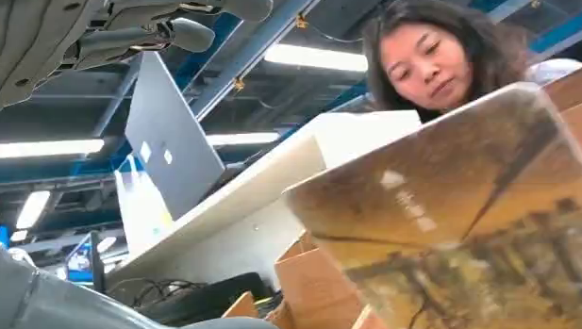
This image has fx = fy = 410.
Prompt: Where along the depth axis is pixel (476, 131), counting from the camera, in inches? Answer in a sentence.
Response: From where the picture was taken, pixel (476, 131) is about 2.5 in away.

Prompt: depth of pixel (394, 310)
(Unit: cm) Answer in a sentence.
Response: The estimated depth of pixel (394, 310) from the camera is 9.3 cm.

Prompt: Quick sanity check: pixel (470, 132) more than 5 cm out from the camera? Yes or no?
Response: Yes

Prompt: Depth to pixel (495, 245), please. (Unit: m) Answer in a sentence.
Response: Pixel (495, 245) has a depth from the camera of 0.072 m.

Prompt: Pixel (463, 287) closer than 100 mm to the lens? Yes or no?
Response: Yes

